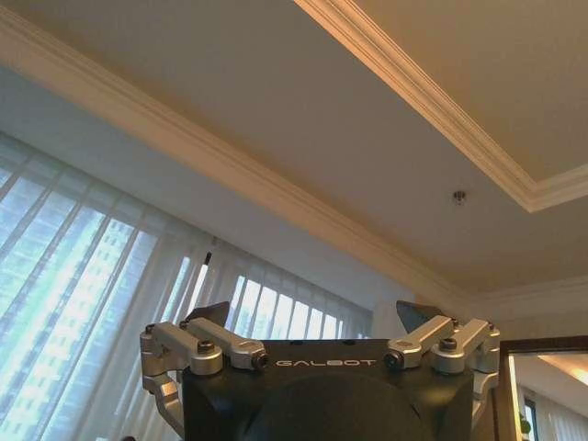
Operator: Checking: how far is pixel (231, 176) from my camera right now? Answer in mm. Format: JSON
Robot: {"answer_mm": 2035}
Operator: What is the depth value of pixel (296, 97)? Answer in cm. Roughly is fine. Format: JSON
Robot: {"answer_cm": 163}
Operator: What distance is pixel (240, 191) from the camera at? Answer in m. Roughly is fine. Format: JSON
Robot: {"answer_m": 2.05}
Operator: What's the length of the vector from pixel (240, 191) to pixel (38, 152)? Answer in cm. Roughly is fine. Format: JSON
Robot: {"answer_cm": 140}
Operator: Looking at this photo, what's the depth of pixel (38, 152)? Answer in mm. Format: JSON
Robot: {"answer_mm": 2322}
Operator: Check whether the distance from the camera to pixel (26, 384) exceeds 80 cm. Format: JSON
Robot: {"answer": true}
